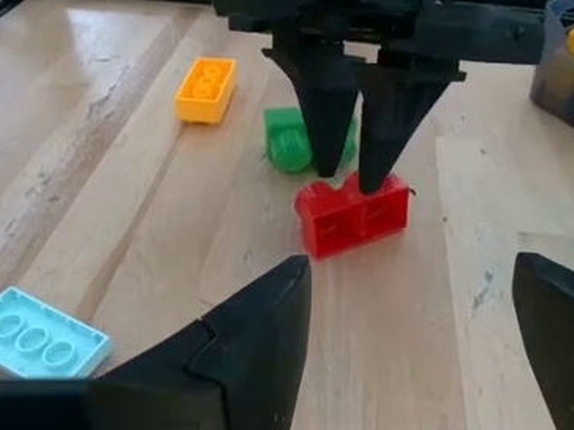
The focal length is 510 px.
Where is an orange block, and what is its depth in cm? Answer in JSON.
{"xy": [209, 82], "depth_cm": 39.7}
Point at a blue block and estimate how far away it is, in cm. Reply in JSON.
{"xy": [22, 335], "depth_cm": 23.5}
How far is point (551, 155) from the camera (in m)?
0.39
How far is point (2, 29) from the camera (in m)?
0.48
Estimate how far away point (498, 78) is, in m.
0.48
